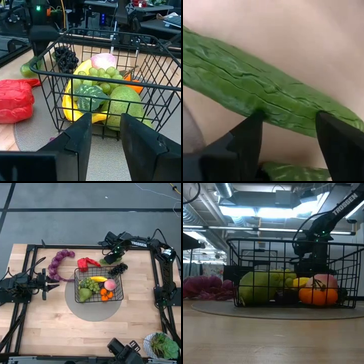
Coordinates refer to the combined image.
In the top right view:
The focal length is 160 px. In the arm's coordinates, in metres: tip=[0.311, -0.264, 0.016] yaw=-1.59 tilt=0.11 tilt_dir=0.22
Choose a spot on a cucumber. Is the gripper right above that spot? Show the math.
Cucumber: pixel (240, 75)
Spot straight below the gripper: (291, 118)
Offset right in the picture ≈ -0.032 m
Offset up in the picture ≈ 0.029 m
Picture right, in the arm's axes = (cos(yaw), sin(yaw)) = (cos(-1.59), sin(-1.59)) = (-0.019, -1.000)
Picture up, in the arm's axes = (-sin(yaw), cos(yaw)) = (1.000, -0.019)
Move = offset right × picture right + offset up × picture up = -0.032 × (-0.019, -1.000) + 0.029 × (1.000, -0.019) = (0.030, 0.031) m
Target = tip + move = (0.311, -0.264) + (0.030, 0.031) = (0.341, -0.233) m
Distance to move = √(0.030² + 0.031²) = 0.043 m
Lined up (within 0.02 m)? 0.043 ≥ 0.02, so no
